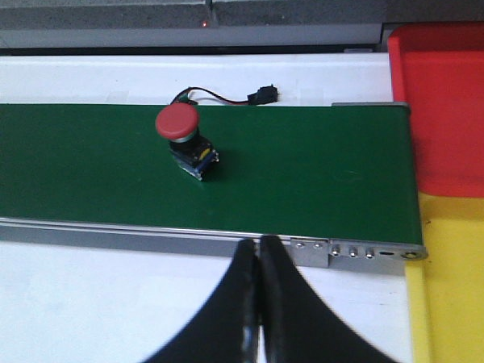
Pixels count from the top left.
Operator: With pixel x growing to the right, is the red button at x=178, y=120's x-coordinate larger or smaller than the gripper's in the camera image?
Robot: smaller
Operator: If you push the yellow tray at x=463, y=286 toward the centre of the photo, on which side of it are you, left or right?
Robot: right
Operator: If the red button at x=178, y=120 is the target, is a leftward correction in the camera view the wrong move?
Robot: no
